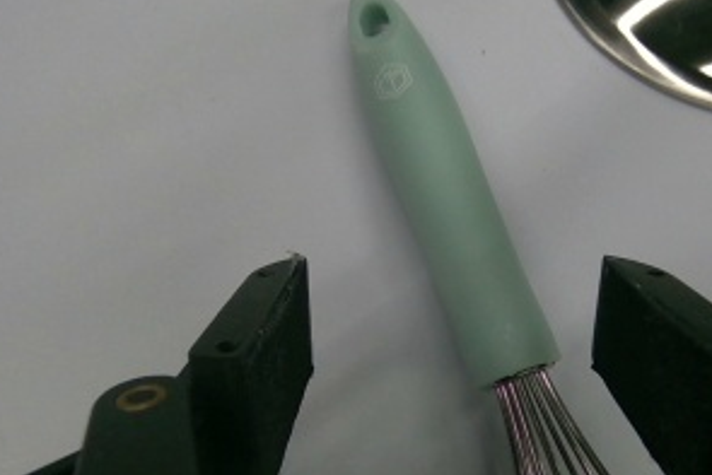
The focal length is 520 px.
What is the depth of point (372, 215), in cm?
15.3
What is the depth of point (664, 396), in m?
0.079
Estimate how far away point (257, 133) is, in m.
0.160
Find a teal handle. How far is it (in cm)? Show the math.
Location: (413, 116)
Opposite edges: (399, 198), (479, 165)
Apparent span = √((479 - 399)² + (198 - 165)²) = 87 px
Real span ≈ 2.3 cm
Distance from the camera = focal length · real span / apparent span = 520 · 2.3 / 87 = 13.7 cm
